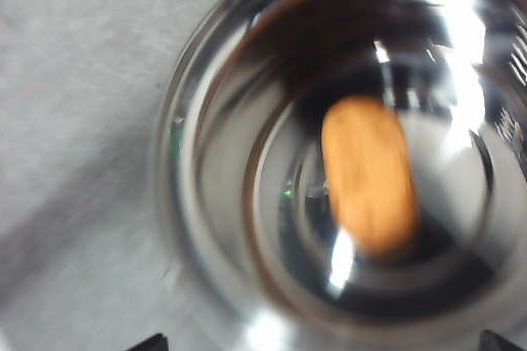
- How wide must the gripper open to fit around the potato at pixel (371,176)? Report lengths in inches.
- Approximately 1.9 in.
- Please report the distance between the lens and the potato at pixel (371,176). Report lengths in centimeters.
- Maybe 25.6 cm.
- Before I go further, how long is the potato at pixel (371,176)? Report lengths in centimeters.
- I'd put the potato at pixel (371,176) at 10.1 cm.
